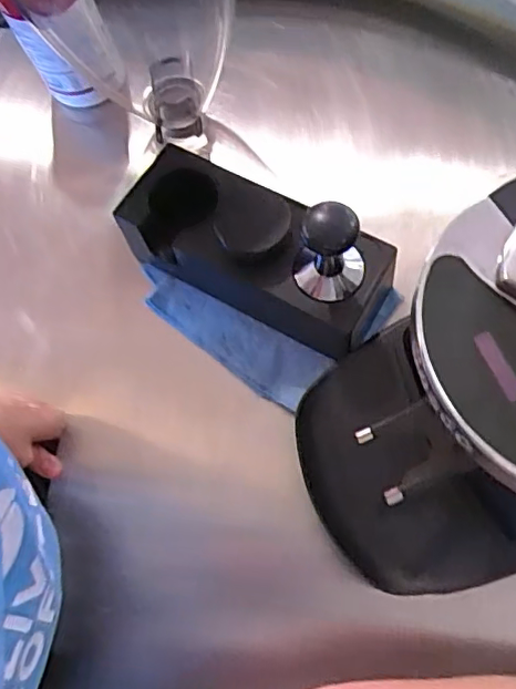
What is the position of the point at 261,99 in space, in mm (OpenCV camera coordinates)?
(4, -282, 692)

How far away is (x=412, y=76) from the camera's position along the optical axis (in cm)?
76.8

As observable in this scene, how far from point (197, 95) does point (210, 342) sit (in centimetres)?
27.7

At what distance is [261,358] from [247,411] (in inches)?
2.12

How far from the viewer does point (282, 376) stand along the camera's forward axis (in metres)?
0.564

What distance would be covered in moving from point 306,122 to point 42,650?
22.24 inches

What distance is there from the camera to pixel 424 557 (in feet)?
1.499

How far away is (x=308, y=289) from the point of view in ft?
1.719

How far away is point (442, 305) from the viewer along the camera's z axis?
1.070 ft

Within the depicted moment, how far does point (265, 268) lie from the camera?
21.08 inches

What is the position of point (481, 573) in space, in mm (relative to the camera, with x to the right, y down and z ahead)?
(159, 161, 445)

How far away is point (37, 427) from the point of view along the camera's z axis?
1.753 feet

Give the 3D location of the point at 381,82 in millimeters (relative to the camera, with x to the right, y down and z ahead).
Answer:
(167, -355, 802)

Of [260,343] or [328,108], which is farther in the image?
[328,108]

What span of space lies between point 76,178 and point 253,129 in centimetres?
27.1

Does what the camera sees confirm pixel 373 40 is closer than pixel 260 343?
No

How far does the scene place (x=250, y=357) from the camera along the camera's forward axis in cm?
57.5

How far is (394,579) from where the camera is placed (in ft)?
1.515

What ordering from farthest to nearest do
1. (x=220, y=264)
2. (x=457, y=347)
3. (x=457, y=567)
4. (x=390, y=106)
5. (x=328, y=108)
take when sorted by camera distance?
1. (x=390, y=106)
2. (x=328, y=108)
3. (x=220, y=264)
4. (x=457, y=567)
5. (x=457, y=347)

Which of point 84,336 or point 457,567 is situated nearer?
point 457,567

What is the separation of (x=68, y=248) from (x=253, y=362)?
254 mm

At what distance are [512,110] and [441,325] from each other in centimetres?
56.5

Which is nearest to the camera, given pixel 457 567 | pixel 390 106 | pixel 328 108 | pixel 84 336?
pixel 457 567
